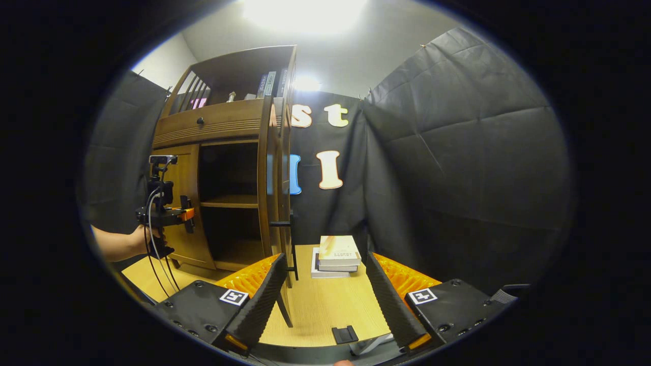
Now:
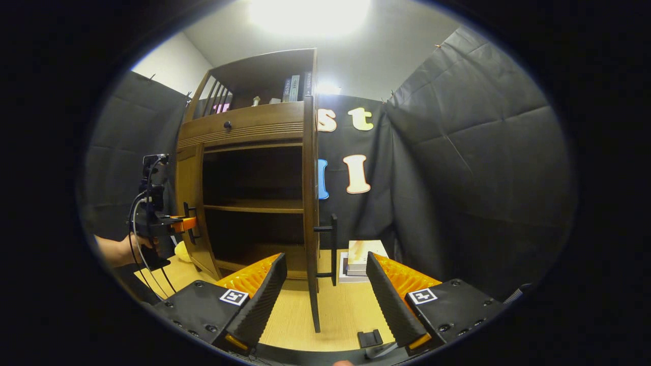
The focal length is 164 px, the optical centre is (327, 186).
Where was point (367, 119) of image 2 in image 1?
[343, 115]
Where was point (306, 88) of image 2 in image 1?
[281, 84]
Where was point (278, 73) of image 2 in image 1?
[256, 70]
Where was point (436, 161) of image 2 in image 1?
[408, 159]
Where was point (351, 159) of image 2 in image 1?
[324, 155]
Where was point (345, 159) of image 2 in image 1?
[318, 155]
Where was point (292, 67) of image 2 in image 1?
[270, 64]
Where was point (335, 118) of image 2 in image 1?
[311, 114]
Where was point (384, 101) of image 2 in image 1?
[361, 99]
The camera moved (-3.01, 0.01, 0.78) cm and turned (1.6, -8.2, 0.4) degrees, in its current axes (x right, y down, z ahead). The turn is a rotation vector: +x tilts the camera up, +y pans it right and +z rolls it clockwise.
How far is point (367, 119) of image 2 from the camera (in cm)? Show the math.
Match in image 1: (343, 115)
Lens distortion: too large to triangulate
Estimated depth ≈ 129.1 cm
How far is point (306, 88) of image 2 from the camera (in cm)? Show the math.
Match in image 1: (281, 84)
Lens distortion: too large to triangulate
Estimated depth ≈ 59.7 cm
